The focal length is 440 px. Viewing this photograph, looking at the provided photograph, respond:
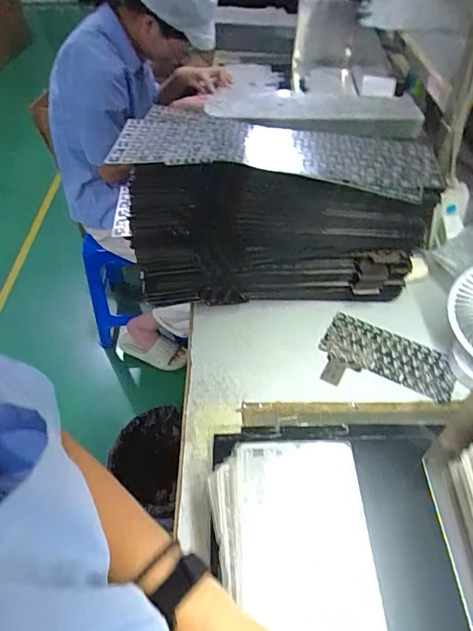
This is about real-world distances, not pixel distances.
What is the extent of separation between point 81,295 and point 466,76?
1.504m

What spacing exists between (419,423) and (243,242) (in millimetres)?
327

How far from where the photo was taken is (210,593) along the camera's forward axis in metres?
0.330

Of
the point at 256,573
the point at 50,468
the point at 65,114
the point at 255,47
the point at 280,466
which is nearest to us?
the point at 50,468

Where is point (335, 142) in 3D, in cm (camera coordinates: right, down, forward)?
(12.9, -22.5, 57.5)

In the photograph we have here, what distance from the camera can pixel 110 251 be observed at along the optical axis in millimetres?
1343

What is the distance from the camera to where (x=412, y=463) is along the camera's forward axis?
0.542 meters

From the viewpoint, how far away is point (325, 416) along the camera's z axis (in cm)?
58.1

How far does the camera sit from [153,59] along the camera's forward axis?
113.3 centimetres

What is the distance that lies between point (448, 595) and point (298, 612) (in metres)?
0.179

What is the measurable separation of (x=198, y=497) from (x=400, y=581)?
0.773ft

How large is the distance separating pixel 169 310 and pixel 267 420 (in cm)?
89.5

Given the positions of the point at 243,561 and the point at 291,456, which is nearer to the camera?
the point at 243,561

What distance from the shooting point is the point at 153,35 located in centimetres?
101.5

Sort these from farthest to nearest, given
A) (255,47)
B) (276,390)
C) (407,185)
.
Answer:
(255,47) → (276,390) → (407,185)

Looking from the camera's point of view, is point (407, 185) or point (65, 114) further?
point (65, 114)

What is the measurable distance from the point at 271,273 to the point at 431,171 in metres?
0.239

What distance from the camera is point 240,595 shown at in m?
0.392

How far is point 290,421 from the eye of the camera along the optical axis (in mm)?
575

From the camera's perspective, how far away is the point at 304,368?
628 mm

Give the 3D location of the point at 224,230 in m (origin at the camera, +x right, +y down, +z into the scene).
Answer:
(-0.015, -0.112, 0.580)

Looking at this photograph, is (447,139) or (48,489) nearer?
(48,489)

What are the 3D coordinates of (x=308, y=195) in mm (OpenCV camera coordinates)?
(88, -148, 543)
